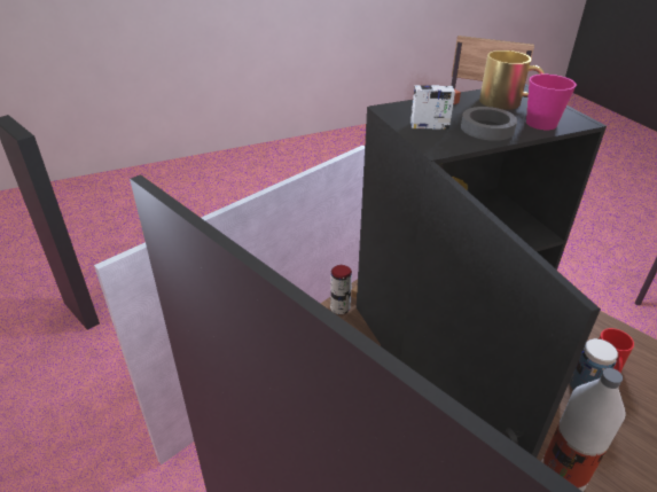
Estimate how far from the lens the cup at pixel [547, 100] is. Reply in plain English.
97.8 cm from the camera.
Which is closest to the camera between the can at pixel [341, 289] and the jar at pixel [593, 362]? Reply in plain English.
the jar
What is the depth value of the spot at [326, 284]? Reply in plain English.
It's roughly 205.3 cm from the lens.
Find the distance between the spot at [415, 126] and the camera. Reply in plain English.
101.3 cm or so.
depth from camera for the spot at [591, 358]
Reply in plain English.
Roughly 114.3 cm.
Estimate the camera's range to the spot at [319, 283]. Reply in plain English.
Around 201.6 cm.
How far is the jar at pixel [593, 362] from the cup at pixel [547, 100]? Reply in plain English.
I get 57.3 cm.
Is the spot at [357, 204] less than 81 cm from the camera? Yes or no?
no
